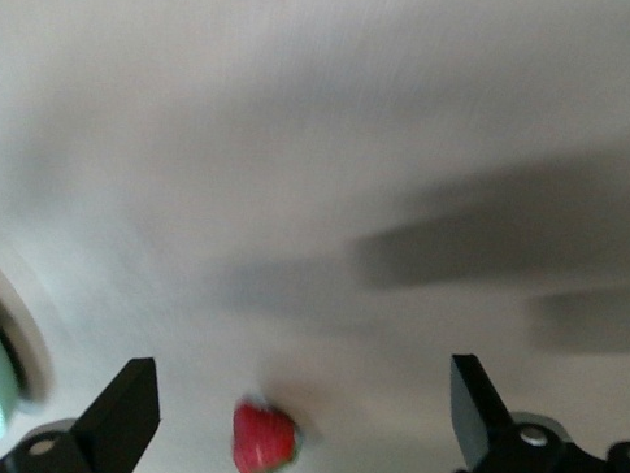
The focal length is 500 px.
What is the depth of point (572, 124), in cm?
13.1
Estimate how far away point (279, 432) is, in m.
0.247
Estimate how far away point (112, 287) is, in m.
0.285
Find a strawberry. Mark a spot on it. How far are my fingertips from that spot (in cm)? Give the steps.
Where the fingertips would meet: at (305, 365), depth ≈ 16.4 cm
Strawberry: at (266, 437), depth ≈ 24.6 cm
Forward = object depth - fingertip depth = 24.6 - 16.4 = 8.2 cm
Right of the fingertips ≈ -2.4 cm
Down from the fingertips ≈ 6.5 cm
Distance = sqrt(forward^2 + right^2 + down^2) = sqrt(8.2^2 + (-2.4)^2 + 6.5^2) = 10.7 cm
